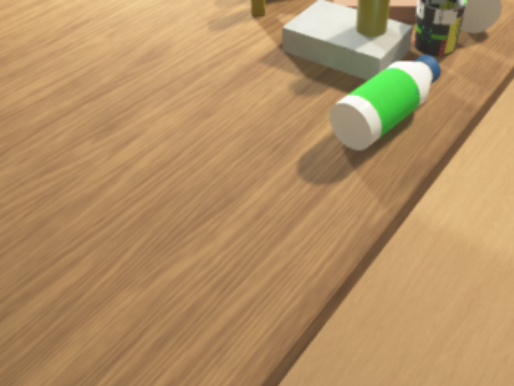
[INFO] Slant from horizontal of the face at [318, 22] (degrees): 0 deg
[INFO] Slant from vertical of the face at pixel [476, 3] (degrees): 1 deg
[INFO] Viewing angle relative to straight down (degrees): 45 deg
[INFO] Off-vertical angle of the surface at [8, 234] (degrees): 90 deg
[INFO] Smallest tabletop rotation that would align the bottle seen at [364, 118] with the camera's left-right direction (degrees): 45 deg
